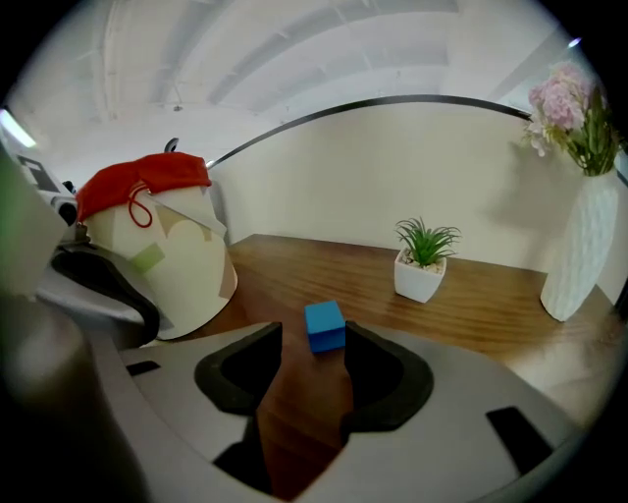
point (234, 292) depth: 20 centimetres
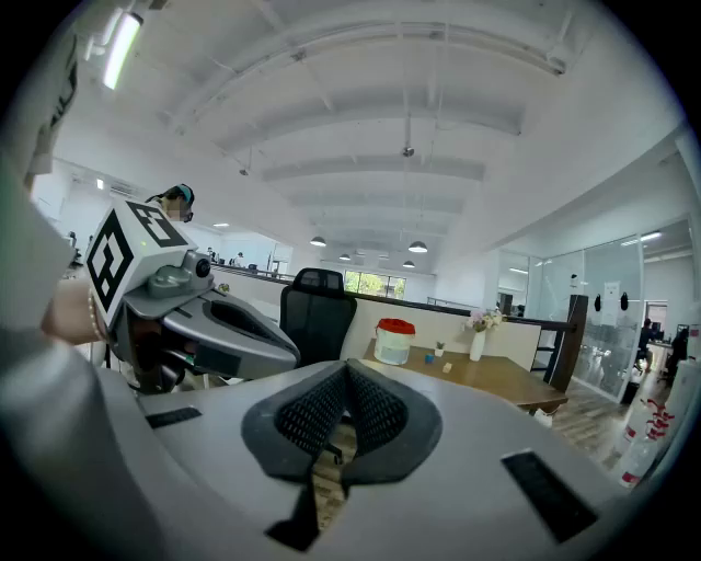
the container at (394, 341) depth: 72 centimetres
